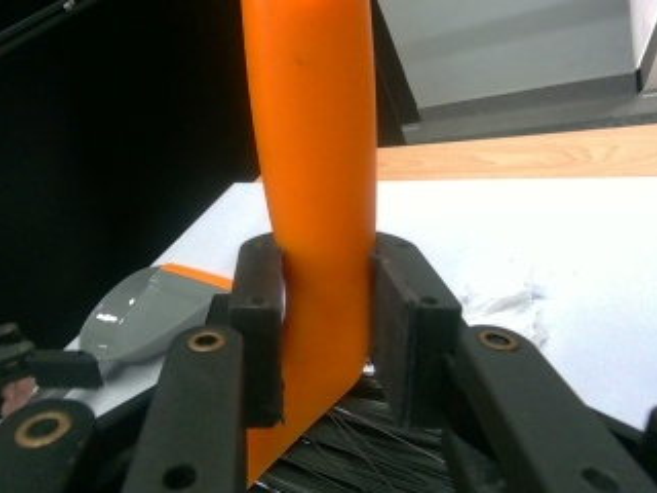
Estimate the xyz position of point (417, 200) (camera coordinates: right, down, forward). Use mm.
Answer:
(83, -44, 434)

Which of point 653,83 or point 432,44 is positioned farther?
point 432,44

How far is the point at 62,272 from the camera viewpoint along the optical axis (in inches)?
31.87

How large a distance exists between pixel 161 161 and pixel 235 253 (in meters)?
0.543

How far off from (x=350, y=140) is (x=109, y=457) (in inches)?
2.67

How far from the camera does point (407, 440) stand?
0.257 m

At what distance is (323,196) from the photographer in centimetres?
9.0

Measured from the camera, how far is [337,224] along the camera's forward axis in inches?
3.64

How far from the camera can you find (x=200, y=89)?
39.51 inches

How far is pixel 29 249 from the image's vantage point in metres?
0.769

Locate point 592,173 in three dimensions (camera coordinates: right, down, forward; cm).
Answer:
(21.5, -6.0, 38.7)

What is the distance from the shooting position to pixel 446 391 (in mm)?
78

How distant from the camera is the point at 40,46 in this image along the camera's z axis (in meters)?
0.771

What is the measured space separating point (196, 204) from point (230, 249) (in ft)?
1.731

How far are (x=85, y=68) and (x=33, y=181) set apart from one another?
24.5 cm

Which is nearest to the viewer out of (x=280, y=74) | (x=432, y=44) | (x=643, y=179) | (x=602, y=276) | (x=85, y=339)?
(x=280, y=74)

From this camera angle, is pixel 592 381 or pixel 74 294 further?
pixel 74 294

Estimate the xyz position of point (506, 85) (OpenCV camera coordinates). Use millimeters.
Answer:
(639, -586, 1684)

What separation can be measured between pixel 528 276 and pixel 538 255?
0.086ft

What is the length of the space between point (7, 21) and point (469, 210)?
85.6 centimetres

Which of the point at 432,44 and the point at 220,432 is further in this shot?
the point at 432,44

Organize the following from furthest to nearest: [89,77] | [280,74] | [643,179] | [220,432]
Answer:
[89,77], [643,179], [280,74], [220,432]

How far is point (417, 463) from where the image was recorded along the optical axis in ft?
0.810
